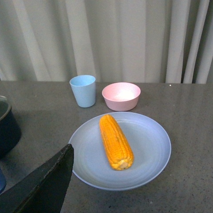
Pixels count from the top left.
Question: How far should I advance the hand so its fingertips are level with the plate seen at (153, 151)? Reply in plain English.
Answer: 8.7 inches from the fingertips.

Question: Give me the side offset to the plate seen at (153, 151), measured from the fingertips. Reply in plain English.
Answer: 1.6 inches to the right.

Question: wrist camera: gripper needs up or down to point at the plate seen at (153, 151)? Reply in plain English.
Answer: Go down.

